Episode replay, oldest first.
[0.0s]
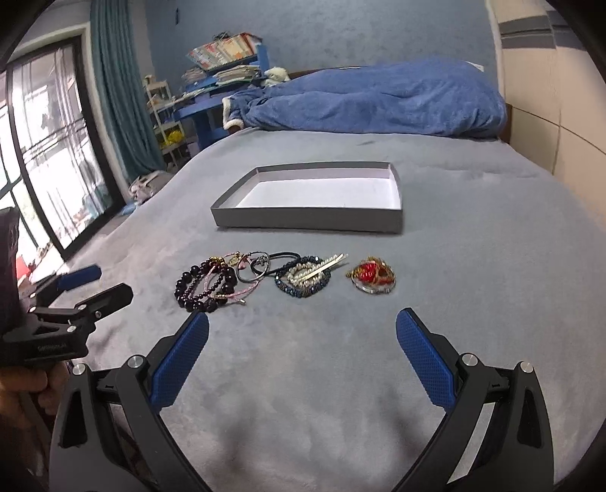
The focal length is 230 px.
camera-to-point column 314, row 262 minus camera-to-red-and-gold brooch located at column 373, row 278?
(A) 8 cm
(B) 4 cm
B
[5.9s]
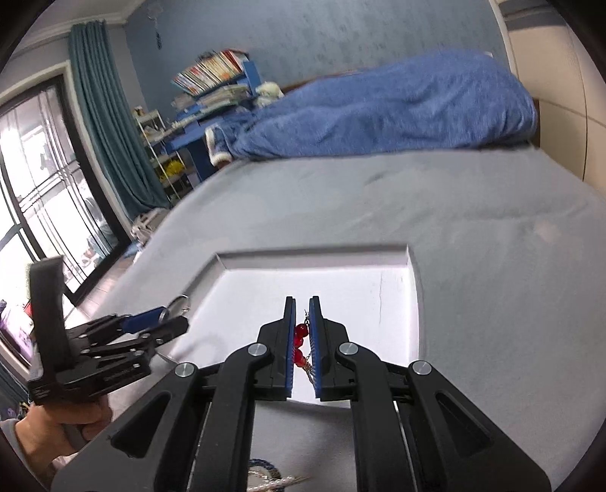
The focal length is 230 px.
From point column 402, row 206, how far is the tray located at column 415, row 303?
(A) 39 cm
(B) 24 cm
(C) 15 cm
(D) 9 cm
B
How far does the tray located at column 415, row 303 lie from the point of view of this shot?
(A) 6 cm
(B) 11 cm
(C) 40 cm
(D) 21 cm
D
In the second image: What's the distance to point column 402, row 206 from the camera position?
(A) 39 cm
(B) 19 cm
A
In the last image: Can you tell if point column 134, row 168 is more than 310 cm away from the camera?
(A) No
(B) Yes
A
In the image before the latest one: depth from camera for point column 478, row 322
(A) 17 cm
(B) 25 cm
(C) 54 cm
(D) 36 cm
A
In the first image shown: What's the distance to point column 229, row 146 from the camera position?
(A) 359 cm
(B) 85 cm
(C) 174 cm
B
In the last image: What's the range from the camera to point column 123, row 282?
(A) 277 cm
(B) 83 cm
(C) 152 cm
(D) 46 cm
D
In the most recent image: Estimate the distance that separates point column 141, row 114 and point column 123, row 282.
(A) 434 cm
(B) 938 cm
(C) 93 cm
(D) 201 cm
D
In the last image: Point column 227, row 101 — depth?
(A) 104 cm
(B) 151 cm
A
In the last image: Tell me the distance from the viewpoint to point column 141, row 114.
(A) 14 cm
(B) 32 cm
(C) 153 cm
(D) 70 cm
C
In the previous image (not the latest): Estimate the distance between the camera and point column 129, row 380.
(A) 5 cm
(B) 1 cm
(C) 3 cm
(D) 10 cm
A
